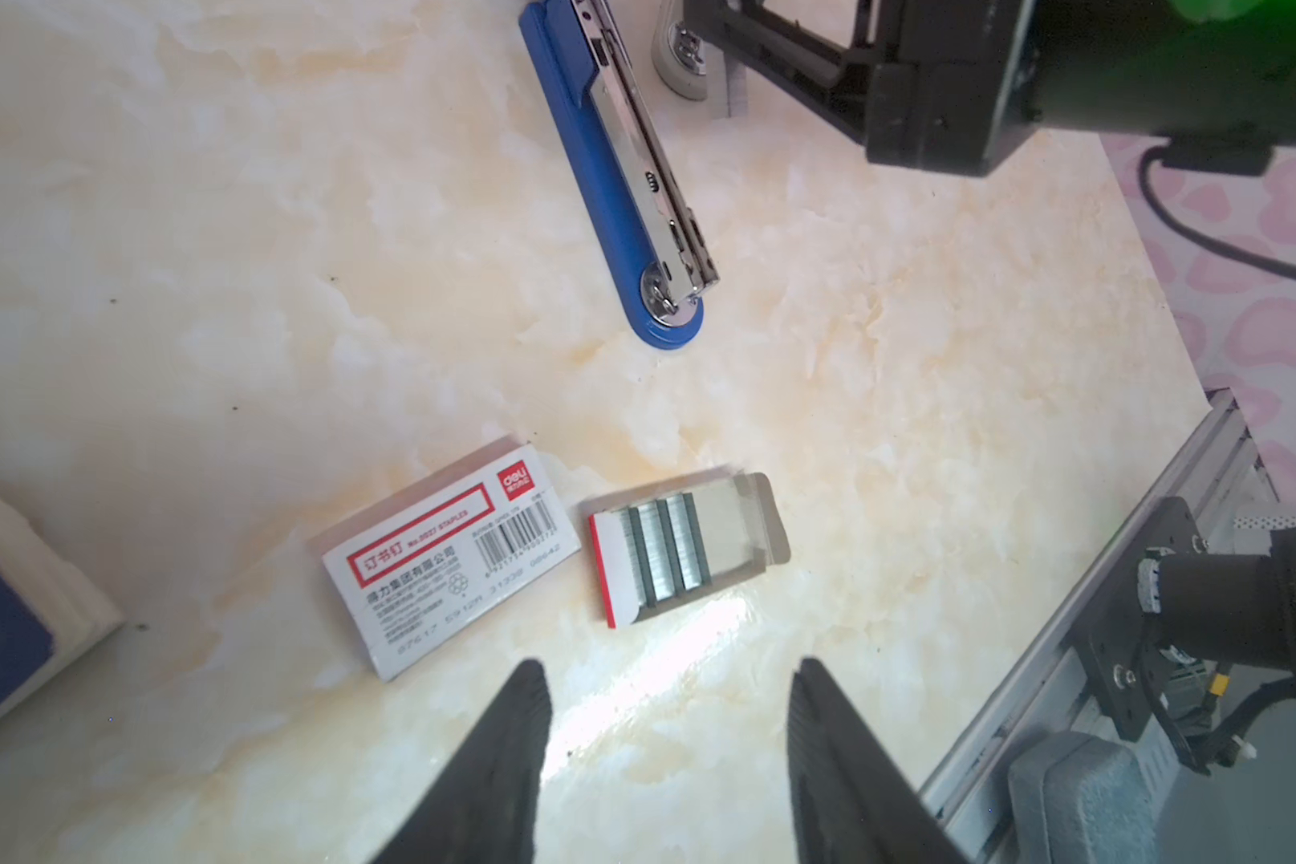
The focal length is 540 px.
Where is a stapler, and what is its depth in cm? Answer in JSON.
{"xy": [624, 152], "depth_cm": 22.3}
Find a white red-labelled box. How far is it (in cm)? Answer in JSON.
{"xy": [452, 559], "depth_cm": 17.1}
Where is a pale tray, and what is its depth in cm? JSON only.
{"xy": [749, 517], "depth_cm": 23.7}
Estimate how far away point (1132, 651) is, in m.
0.345
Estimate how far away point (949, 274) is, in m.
0.358
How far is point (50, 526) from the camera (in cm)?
13.8
